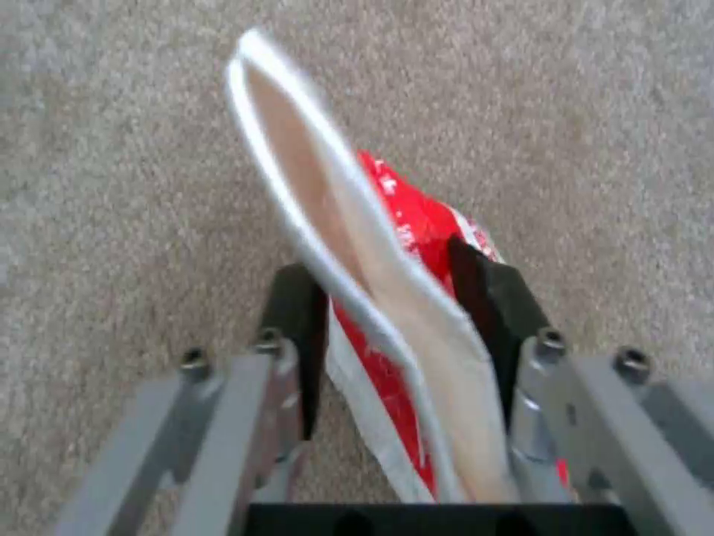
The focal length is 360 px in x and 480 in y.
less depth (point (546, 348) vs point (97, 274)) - point (546, 348)
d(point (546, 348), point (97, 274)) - 15 cm
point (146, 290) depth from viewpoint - 14 cm
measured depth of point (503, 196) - 16 cm
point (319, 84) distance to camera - 16 cm
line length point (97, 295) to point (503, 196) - 17 cm
